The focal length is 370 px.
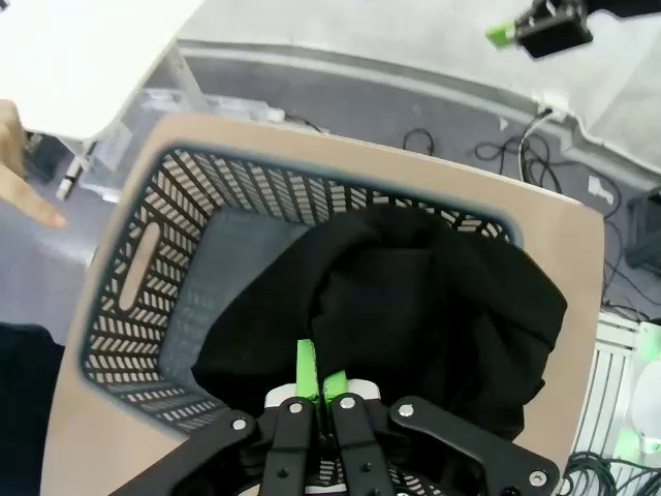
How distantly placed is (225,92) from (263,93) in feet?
0.64

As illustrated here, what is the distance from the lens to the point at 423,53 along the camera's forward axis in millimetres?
1354

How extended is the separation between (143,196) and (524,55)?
144.1 centimetres

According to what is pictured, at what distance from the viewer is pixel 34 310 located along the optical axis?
4.393 feet

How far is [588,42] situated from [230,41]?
5.995 ft

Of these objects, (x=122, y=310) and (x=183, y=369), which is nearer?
(x=122, y=310)

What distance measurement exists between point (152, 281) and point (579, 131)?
1651mm

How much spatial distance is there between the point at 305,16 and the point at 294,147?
1275 millimetres

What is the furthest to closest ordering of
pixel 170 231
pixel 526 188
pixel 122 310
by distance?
pixel 526 188, pixel 170 231, pixel 122 310

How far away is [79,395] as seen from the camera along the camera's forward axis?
356mm

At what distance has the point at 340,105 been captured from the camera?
1499 mm

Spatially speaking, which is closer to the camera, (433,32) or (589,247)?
(589,247)

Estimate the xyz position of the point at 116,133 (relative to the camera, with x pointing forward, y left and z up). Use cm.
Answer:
(147.1, 98.6, 54.9)

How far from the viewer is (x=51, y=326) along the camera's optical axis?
130.8 centimetres

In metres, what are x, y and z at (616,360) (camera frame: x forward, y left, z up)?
(0.443, -0.447, -0.168)

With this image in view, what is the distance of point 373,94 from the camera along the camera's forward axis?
4.931 ft

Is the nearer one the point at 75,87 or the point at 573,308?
the point at 573,308

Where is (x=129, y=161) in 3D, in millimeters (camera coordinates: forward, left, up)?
(1506, 914, 415)

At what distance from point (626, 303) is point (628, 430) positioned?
1011mm

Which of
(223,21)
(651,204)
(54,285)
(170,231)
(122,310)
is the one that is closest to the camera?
(122,310)

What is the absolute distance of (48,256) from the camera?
141.7 centimetres

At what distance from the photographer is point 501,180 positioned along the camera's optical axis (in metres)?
0.39

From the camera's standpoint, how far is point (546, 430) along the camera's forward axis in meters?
0.31
